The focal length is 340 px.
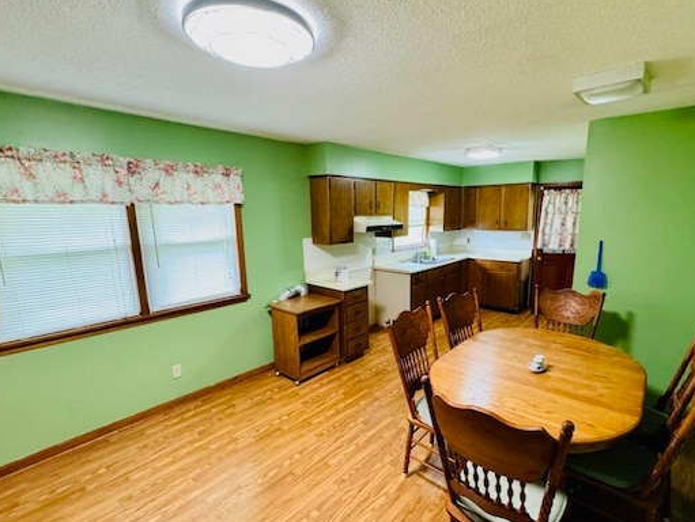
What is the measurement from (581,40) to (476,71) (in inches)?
18.4

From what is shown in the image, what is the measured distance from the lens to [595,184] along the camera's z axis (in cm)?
265

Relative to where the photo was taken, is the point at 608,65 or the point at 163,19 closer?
the point at 163,19

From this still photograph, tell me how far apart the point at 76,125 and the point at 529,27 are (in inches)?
107

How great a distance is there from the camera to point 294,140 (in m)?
3.61

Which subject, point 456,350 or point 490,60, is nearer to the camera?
point 490,60

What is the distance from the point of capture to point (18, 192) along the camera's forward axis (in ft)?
7.43

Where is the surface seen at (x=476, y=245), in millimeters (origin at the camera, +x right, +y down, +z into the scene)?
(2420, -270, 6110)

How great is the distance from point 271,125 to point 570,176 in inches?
171

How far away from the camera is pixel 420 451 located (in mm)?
2247

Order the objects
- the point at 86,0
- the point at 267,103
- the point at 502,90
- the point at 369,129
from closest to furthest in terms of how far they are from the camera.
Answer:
the point at 86,0 < the point at 502,90 < the point at 267,103 < the point at 369,129

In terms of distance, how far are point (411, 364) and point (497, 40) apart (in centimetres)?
173

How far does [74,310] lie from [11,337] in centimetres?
33

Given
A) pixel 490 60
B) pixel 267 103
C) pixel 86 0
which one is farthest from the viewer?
pixel 267 103

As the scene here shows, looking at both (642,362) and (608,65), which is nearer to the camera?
(608,65)

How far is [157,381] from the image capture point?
2.89 meters

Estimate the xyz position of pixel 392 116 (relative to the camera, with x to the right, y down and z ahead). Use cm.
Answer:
(36, -108, 260)

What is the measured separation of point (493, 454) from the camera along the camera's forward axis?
1058 mm

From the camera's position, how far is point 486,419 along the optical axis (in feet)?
3.37

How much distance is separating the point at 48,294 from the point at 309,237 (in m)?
2.20

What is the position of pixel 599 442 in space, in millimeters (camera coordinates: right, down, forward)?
(970, 698, 1188)

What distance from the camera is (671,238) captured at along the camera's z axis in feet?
7.63

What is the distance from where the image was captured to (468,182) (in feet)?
18.9
